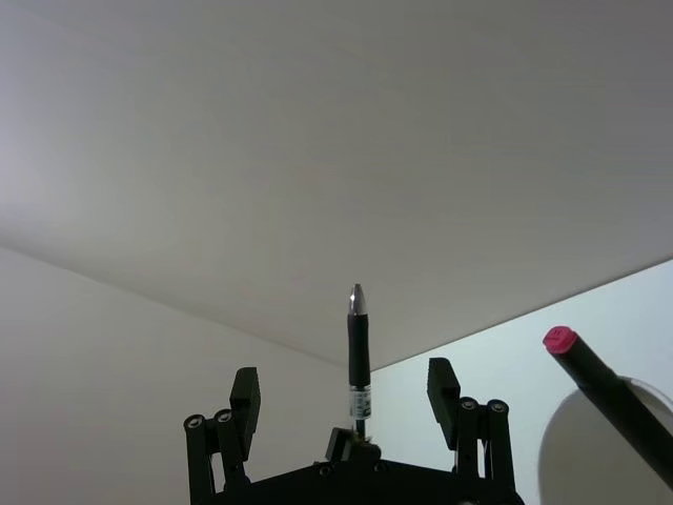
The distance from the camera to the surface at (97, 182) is 0.482 m.
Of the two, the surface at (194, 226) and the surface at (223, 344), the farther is the surface at (223, 344).
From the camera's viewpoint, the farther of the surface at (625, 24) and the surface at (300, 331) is the surface at (300, 331).
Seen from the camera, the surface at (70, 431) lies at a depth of 0.773 m.
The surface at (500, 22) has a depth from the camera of 0.207 m.
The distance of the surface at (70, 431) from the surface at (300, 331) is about 0.468 m.
